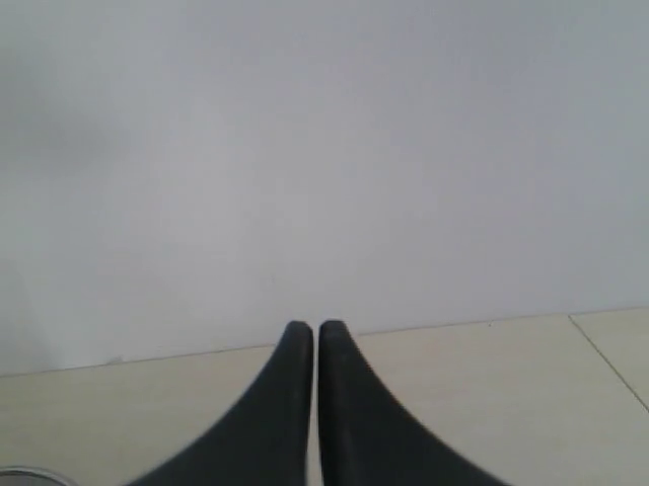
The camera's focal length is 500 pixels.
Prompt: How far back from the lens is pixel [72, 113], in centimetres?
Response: About 48.4 centimetres.

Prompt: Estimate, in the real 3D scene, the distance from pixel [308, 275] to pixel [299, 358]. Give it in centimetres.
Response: About 51.1 centimetres.

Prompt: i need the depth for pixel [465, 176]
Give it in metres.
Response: About 0.553 metres.

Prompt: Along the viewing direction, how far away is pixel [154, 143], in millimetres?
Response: About 503 millimetres.

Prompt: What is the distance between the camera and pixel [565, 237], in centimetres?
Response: About 61.0 centimetres.

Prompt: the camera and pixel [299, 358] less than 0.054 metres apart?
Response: No.

